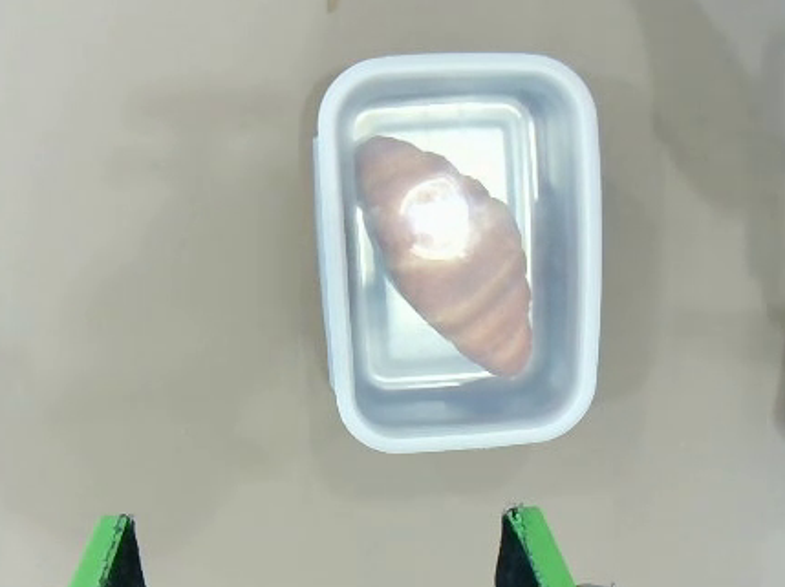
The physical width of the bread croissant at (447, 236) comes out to 6.9 cm.
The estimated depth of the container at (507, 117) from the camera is 33.5 cm.
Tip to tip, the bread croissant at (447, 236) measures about 13.7 cm.
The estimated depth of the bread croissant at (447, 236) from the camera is 31.0 cm.
